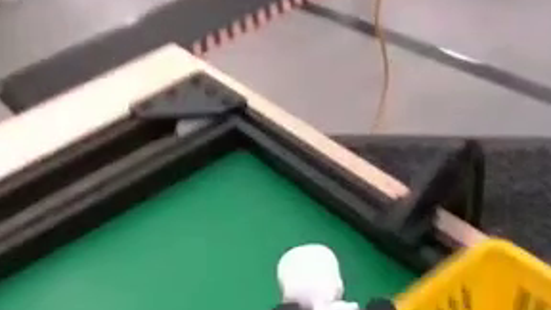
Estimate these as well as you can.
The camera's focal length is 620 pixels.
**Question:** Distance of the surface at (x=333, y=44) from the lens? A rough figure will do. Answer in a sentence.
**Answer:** The range from the camera to the surface at (x=333, y=44) is 2.2 metres.

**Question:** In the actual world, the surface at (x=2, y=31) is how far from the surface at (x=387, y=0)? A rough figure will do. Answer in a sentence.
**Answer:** In the real scene, the surface at (x=2, y=31) and the surface at (x=387, y=0) are separated by 1.5 metres, point to point.

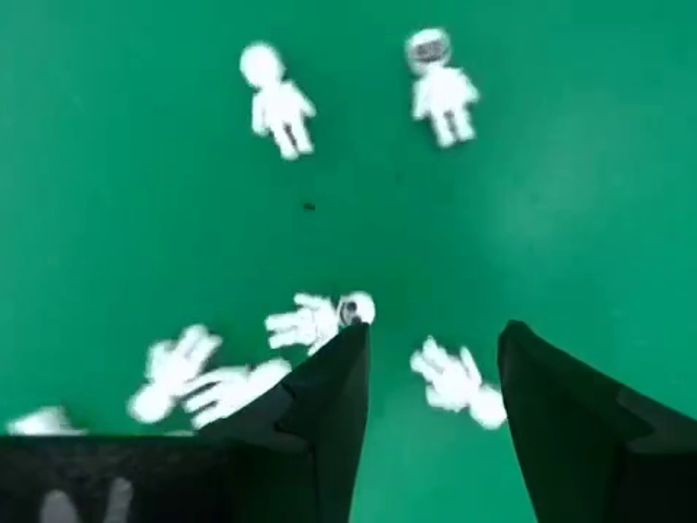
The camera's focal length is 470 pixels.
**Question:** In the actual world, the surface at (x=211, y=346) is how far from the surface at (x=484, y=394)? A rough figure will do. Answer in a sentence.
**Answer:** In the real scene, the surface at (x=211, y=346) and the surface at (x=484, y=394) are separated by 0.1 metres, point to point.

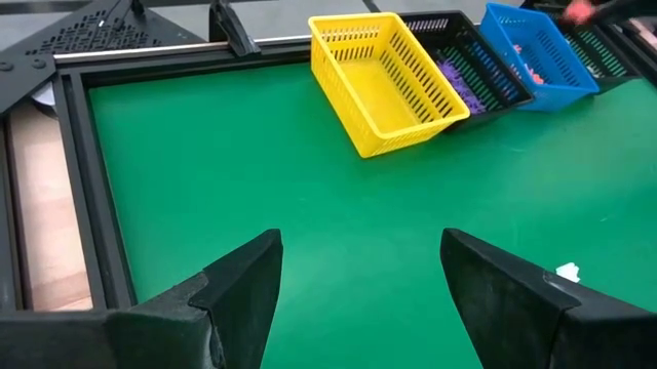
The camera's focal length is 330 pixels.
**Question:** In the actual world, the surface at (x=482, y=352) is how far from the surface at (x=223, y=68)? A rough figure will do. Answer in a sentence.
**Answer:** In the real scene, the surface at (x=482, y=352) and the surface at (x=223, y=68) are separated by 0.3 metres, point to point.

